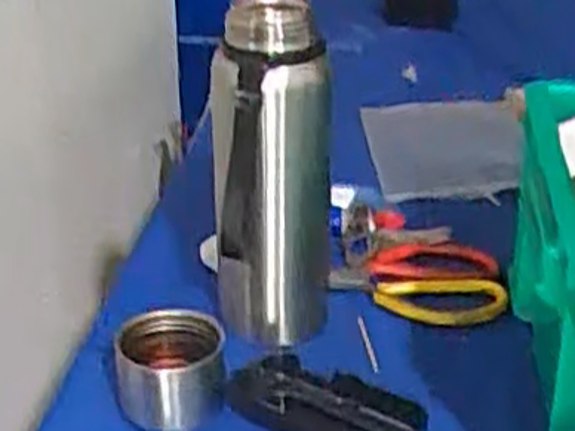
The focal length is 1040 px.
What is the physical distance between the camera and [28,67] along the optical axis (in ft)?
3.375

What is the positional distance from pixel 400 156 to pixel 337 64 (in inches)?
7.24

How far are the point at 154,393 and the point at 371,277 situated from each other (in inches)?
8.88

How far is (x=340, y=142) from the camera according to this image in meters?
1.183

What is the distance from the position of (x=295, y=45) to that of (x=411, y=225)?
25.0cm

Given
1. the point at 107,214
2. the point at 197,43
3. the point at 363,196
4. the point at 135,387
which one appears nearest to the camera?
the point at 135,387

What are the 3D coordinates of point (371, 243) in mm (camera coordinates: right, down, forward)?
(65, 22, 807)

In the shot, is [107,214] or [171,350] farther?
[107,214]

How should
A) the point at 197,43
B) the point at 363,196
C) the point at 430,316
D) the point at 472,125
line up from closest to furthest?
the point at 430,316 < the point at 363,196 < the point at 472,125 < the point at 197,43

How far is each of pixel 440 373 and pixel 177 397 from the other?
230 millimetres

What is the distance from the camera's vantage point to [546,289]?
555 millimetres

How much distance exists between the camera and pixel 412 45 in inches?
49.15

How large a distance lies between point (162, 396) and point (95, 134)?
0.644 meters

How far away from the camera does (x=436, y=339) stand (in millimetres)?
717

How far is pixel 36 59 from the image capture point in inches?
40.12

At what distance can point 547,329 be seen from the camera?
69.9cm

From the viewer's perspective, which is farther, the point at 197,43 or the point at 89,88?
the point at 197,43

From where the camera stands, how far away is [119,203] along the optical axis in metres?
1.334

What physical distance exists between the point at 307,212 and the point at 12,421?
0.430 meters

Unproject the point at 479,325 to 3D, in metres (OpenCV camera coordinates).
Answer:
(0.130, 0.075, 0.711)

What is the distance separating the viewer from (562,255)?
0.539 meters

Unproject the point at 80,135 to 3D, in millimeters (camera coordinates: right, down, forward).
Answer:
(-228, -88, 1146)

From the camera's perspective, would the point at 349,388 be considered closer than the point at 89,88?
Yes
